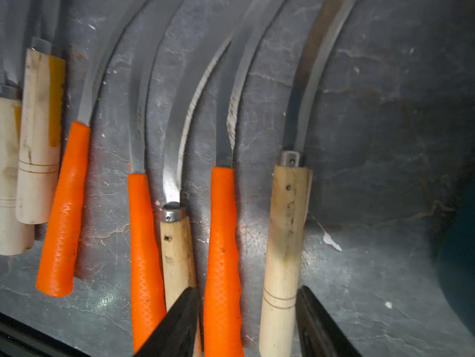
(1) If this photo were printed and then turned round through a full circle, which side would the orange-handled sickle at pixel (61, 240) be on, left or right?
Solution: left
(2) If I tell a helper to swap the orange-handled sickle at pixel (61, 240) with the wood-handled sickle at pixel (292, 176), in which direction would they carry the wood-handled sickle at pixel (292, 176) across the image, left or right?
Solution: left
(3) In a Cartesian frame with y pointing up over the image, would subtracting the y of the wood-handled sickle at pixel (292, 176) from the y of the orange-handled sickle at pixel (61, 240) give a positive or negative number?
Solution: negative
